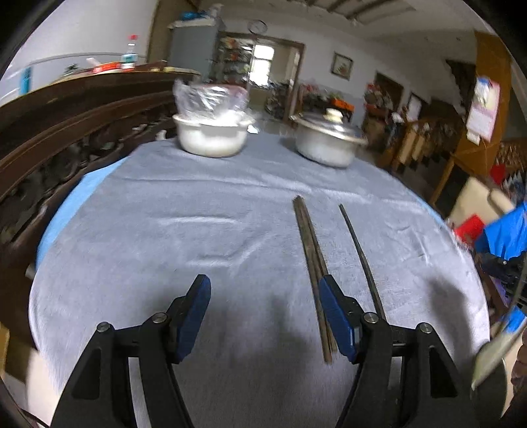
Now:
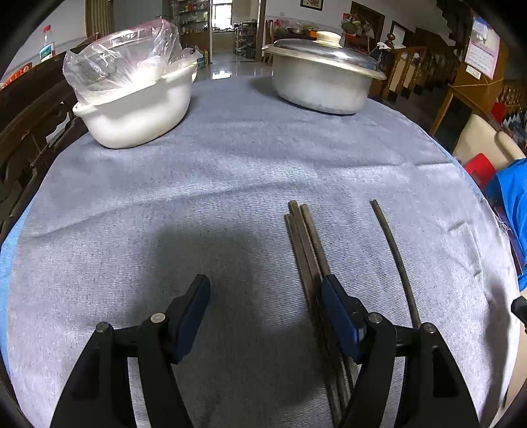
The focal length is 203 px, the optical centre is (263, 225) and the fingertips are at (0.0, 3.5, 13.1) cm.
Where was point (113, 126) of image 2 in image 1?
[203, 139]
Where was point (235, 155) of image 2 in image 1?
[269, 173]
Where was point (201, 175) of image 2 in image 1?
[251, 177]
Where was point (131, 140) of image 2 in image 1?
[209, 152]
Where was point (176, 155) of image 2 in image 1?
[235, 166]
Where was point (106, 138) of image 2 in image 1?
[193, 145]
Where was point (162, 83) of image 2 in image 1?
[238, 126]
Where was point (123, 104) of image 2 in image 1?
[214, 130]
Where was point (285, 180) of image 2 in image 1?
[293, 188]
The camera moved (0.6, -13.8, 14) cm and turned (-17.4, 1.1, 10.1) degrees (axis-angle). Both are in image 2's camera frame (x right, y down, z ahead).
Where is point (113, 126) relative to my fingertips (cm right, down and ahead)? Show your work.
Match in image 1: (203, 139)
Lens distortion: too large to triangulate
Depth by eye ≈ 16.7 cm
Right of the camera ≈ -17.6 cm
Down from the camera ≈ -11.7 cm
Offset = (right, down, depth) − fingertips = (-17.6, -11.7, 16.7) − (0.0, 3.5, 13.1) = (-17.6, -15.2, 3.6) cm
Between the fingers? no
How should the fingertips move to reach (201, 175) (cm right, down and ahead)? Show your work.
Match in image 1: (251, 177)
Lens distortion: small
Corrected for the turn = (251, 177) rotated by (17.4, -1.1, -10.1) degrees = (230, 108)
Disparity in y = 108 − 175 = -67 px
Pixels from centre = 108 − 225 = -117 px
Depth = (focal length × move down − pixels from centre × move ahead) ÷ disparity = (203 × (-13.8) − (-117) × 14) ÷ (-67) = (-2801.4 − (-1638)) ÷ (-67) = -1163.4 ÷ (-67) = 17.4 cm
Right of the camera ≈ -5.6 cm
Down from the camera ≈ -4.6 cm
Offset = (right, down, depth) − fingertips = (-5.6, -4.6, 17.4) − (0.0, 3.5, 13.1) = (-5.6, -8.1, 4.3) cm
Between the fingers? no
